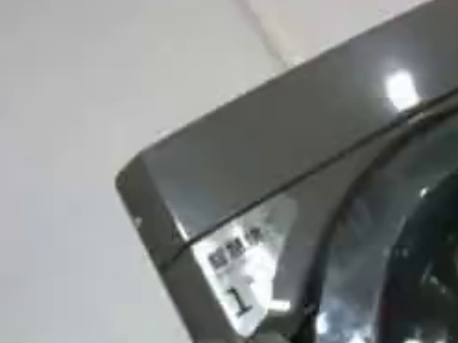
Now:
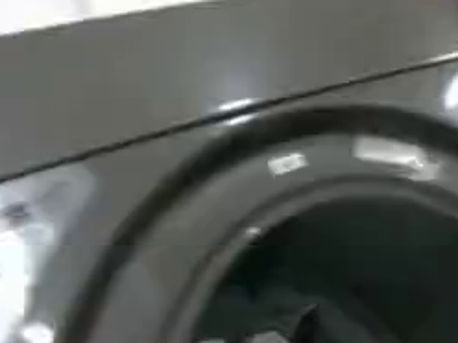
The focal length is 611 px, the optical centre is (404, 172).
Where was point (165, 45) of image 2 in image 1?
[328, 83]
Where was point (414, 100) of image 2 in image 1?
out of view
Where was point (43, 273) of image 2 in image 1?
[280, 272]
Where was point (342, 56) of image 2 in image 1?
out of view
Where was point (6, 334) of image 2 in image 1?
[265, 319]
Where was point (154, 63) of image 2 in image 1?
[323, 100]
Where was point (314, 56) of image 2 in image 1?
[447, 60]
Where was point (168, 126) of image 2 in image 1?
[342, 149]
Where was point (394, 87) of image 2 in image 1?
out of view
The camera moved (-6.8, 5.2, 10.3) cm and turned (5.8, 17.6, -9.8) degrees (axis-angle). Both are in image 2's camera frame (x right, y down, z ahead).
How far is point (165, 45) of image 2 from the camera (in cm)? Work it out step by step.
In image 1: (328, 83)
Lens distortion: small
With the camera's turn undone = (328, 83) rotated by (-5.8, -17.6, 9.8) degrees = (139, 111)
Shift in y = 111 − 45 = 66 px
Pixels from centre = 111 − 172 = -61 px
Depth = (focal length × move down − pixels from centre × move ahead) / shift = (611 × 5.2 − (-61) × 10.3) / 66 = (3177.2 − (-628.3)) / 66 = 3805.5 / 66 = 57.7 cm
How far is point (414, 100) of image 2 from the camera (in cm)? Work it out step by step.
In image 1: out of view, so can't triangulate
Estimated depth ≈ 67.2 cm
